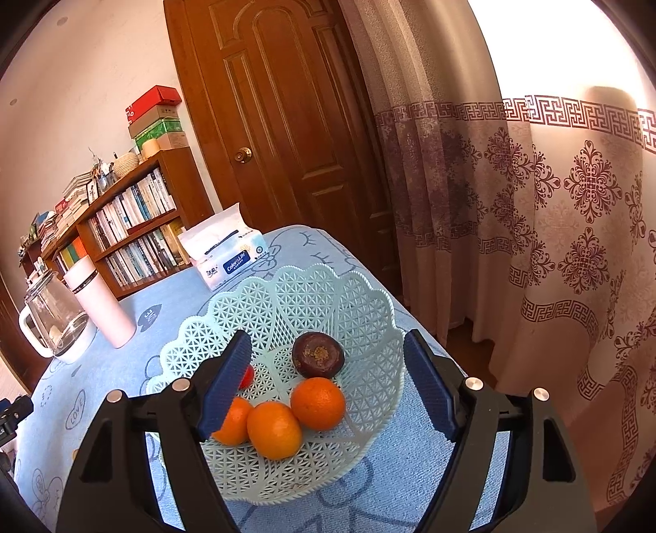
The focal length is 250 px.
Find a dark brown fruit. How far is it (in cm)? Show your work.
Position in the image: (317, 356)
Endpoints: (291, 354), (343, 356)
Span in the image = √((343 - 291)² + (356 - 354)²) = 52 px
Physical span ≈ 4.1 cm
Depth = focal length × physical span / span in the image = 250 × 4.1 / 52 = 19.7 cm
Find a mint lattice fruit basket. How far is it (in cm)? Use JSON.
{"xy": [297, 302], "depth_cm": 25.2}
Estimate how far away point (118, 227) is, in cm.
99.5
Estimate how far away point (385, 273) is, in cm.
128.5
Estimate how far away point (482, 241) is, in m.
0.654
